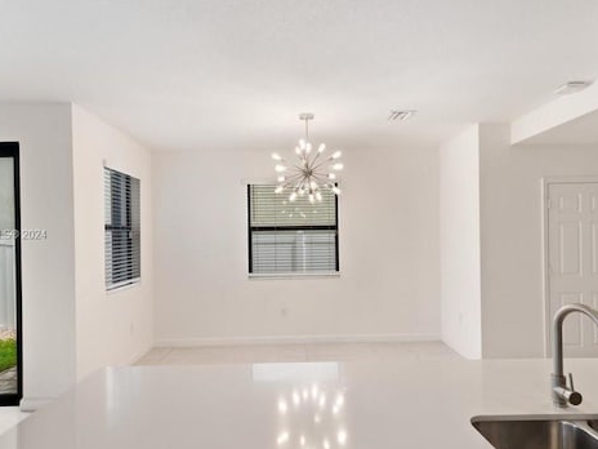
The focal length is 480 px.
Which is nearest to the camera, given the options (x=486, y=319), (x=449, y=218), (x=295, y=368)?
(x=295, y=368)

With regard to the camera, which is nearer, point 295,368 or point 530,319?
point 295,368

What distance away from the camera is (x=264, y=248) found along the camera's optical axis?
6506 millimetres

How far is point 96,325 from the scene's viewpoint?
4.56m

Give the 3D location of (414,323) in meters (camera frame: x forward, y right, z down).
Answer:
(6.46, 1.56, 1.34)

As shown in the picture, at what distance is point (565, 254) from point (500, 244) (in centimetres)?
72

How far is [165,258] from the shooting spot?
6433 mm

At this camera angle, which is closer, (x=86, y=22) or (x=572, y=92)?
(x=86, y=22)

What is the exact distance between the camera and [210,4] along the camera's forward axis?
8.02 ft

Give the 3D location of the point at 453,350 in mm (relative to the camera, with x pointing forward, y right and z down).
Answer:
(5927, 1912, 1563)

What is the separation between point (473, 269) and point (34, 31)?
4558mm

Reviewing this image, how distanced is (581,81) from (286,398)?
3.57 meters

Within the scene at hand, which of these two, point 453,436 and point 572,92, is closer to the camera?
point 453,436

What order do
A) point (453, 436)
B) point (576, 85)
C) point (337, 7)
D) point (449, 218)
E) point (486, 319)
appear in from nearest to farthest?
point (453, 436) < point (337, 7) < point (576, 85) < point (486, 319) < point (449, 218)

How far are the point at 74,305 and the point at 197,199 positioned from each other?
103 inches

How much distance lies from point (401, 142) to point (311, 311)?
252 cm

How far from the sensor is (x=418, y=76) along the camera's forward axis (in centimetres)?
362

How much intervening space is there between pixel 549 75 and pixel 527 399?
295 cm

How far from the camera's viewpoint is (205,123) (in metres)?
4.96

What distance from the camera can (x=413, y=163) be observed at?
6.52 metres

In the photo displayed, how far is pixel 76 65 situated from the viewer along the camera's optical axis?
3.26 metres

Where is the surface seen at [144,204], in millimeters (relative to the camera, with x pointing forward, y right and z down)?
(6183, -1993, -256)

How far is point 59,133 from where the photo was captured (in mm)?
4155
